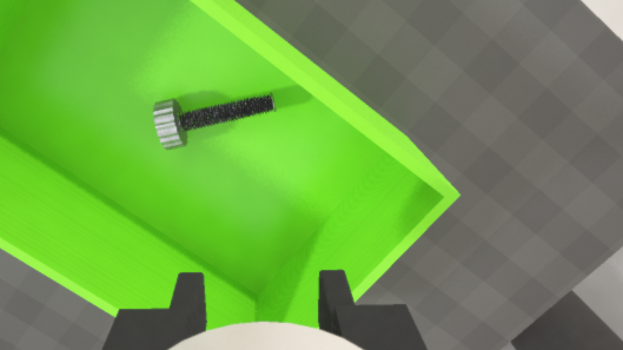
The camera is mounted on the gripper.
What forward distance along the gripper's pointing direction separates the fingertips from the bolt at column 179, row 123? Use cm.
That'd be 10.5cm.
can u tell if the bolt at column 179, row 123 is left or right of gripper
Left, no doubt.
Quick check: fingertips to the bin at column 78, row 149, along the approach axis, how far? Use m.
About 0.123m, forward only.
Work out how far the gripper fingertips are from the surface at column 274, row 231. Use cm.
roughly 12.7cm
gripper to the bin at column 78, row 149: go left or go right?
Left, that's it.
